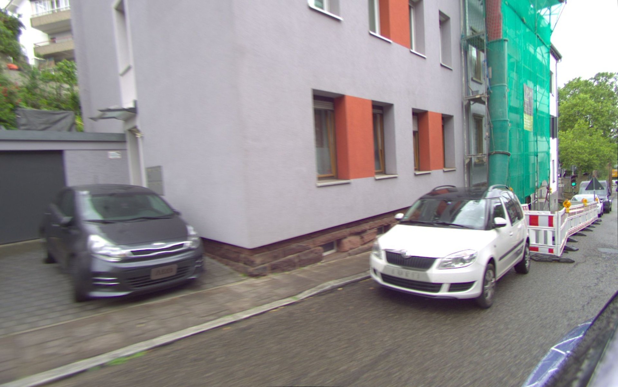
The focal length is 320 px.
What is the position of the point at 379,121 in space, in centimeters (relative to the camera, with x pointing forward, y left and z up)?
(868, -203, 179)

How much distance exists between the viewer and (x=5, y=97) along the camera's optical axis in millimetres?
17819

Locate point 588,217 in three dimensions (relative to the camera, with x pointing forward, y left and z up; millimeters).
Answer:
(13663, -12150, -1157)

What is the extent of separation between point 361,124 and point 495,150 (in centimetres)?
629

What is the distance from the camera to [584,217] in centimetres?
1288

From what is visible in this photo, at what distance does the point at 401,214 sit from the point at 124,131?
27.5 ft

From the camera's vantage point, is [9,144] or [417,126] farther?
[417,126]

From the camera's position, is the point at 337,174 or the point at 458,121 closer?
the point at 337,174

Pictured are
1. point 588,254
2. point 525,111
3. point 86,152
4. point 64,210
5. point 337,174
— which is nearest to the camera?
point 64,210

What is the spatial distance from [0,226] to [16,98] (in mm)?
14671

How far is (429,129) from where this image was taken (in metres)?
9.72

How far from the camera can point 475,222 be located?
4.69 metres

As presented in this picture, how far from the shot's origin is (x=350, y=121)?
22.9 ft

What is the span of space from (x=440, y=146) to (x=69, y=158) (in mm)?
10801

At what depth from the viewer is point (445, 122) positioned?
37.0ft

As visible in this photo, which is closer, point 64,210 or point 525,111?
point 64,210

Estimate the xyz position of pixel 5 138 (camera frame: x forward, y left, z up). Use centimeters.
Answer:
(764, 714, 117)

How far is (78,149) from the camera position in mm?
8665

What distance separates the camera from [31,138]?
7939 millimetres

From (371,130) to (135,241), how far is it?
6.49m

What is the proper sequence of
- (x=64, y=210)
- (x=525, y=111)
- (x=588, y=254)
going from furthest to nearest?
1. (x=525, y=111)
2. (x=588, y=254)
3. (x=64, y=210)

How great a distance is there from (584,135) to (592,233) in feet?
150

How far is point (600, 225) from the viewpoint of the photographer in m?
14.7
